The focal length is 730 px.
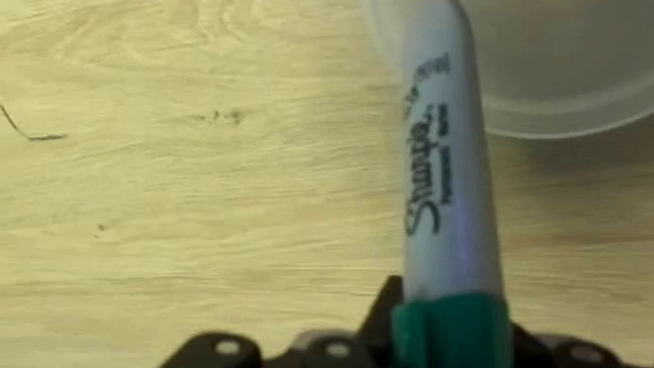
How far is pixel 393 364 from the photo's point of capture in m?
0.123

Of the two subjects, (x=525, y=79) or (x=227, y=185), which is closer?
(x=525, y=79)

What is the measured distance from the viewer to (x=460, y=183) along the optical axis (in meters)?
0.155

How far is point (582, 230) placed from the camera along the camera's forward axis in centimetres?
38.7

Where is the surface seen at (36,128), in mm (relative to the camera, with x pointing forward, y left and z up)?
(401, 163, 31)

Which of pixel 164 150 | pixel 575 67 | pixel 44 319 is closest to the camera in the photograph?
pixel 575 67

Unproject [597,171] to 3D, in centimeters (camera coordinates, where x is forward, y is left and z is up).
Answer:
(36.3, -13.0, 0.5)

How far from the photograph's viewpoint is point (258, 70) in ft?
1.161

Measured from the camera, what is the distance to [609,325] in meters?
0.428

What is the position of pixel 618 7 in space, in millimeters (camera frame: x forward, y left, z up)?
(295, -111, 67)

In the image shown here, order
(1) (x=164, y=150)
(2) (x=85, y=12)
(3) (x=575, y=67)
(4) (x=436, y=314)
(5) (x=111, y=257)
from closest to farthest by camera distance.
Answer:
(4) (x=436, y=314) < (3) (x=575, y=67) < (2) (x=85, y=12) < (1) (x=164, y=150) < (5) (x=111, y=257)

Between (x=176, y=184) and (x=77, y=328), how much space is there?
0.601ft

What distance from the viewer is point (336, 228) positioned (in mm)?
411

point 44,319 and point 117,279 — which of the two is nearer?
point 117,279

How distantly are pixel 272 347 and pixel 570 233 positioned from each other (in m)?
0.212

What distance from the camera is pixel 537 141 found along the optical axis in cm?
35.8

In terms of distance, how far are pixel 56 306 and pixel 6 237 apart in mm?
69

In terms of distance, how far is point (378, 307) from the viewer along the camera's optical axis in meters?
0.150

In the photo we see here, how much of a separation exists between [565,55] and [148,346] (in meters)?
0.361

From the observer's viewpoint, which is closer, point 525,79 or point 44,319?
point 525,79

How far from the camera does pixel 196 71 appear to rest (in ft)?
1.182

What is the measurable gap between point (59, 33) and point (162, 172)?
0.092 m

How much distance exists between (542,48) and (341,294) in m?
0.208
